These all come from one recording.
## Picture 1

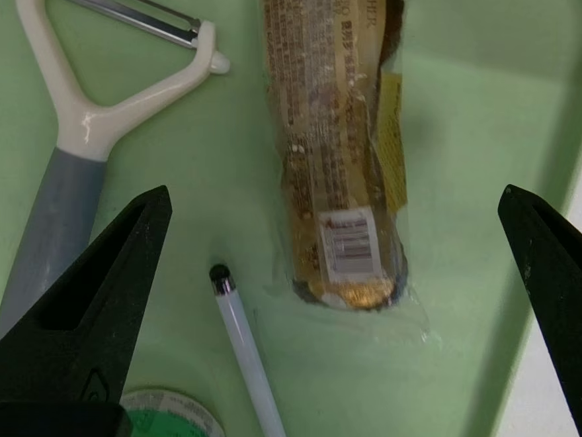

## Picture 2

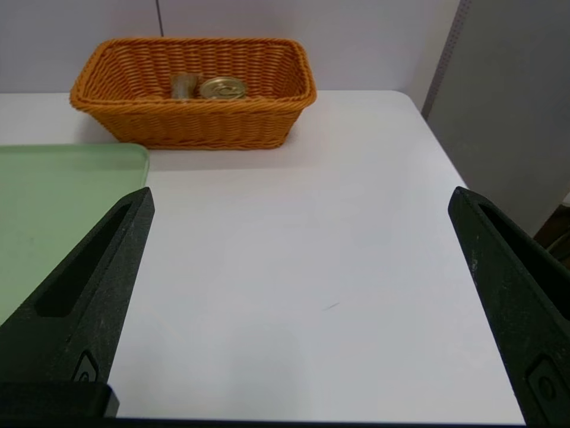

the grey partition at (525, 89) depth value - 0.791 m
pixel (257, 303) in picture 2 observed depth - 0.356 m
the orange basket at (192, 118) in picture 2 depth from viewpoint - 0.455 m
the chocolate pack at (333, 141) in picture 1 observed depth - 0.129 m
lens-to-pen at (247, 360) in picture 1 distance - 0.180 m
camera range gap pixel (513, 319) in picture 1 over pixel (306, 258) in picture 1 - 0.035 m
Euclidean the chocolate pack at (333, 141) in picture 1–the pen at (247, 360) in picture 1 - 0.102 m
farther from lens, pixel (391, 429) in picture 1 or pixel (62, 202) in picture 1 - pixel (391, 429) in picture 1
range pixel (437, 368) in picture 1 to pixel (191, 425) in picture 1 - 0.109 m
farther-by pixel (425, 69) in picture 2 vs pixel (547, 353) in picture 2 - 0.573 m
